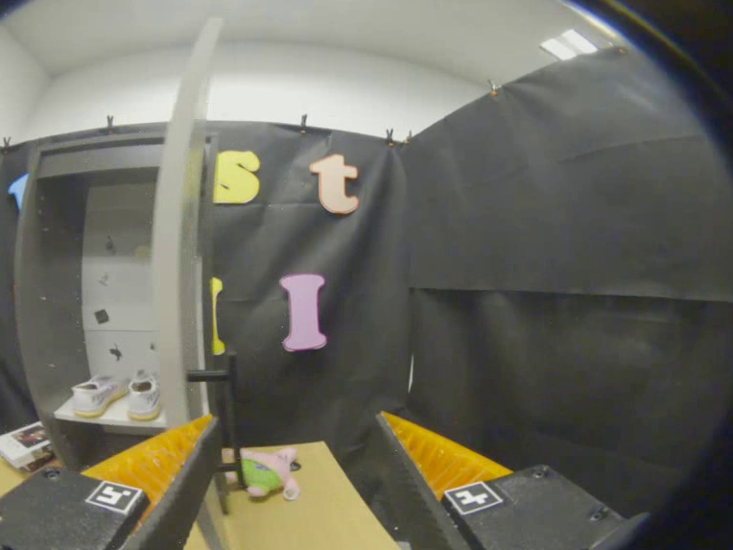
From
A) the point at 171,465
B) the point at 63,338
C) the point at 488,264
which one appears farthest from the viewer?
the point at 488,264

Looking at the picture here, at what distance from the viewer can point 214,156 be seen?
485 mm

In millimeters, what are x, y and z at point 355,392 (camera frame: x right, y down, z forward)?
(-26, 537, 1167)

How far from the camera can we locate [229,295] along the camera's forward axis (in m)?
1.001

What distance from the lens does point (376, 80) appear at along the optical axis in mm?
1329

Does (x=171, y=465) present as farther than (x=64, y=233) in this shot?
No

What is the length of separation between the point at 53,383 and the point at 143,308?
1.119ft

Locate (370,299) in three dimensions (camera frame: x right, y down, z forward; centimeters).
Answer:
(1.8, 11.0, 120.5)

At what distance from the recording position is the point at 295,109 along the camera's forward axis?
1143 millimetres

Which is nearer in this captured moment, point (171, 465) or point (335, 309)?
point (171, 465)

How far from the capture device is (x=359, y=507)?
56.9 centimetres

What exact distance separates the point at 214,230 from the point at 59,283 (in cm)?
60.1

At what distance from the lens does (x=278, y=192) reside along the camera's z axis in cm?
109.4

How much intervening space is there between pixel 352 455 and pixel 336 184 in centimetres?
131.3

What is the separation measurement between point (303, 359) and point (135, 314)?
2.121 feet

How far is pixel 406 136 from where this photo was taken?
1328 millimetres

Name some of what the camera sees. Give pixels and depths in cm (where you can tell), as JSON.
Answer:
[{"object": "white shelf", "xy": [106, 419], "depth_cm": 37.6}, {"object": "brown cardboard mat", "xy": [302, 535]}, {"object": "grey shoe cabinet", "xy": [51, 314], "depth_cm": 40.3}]

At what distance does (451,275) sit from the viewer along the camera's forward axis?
3.462 ft
